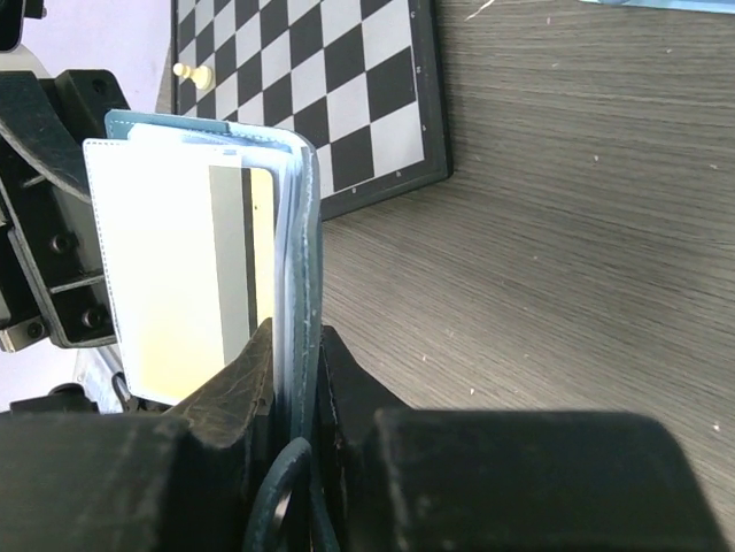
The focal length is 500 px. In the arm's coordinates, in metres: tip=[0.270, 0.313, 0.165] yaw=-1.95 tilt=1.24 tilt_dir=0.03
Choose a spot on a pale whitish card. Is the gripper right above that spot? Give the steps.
Pale whitish card: at (186, 223)
Going straight down, the gripper lands at: (529, 346)
Gap right in the image ≈ -0.014 m
Gap up in the image ≈ 0.031 m
Image right, in the arm's axes = (cos(yaw), sin(yaw)) = (cos(-1.95), sin(-1.95)) = (-0.370, -0.929)
Image up, in the arm's axes = (-sin(yaw), cos(yaw)) = (0.929, -0.370)
Move = gap right × image right + gap up × image up = -0.014 × (-0.370, -0.929) + 0.031 × (0.929, -0.370) = (0.034, 0.002) m
Goal = tip + move = (0.270, 0.313) + (0.034, 0.002) = (0.304, 0.315) m
Distance to move = √(0.034² + 0.002²) = 0.034 m
Lined up (within 0.02 m)? 0.034 ≥ 0.02, so no
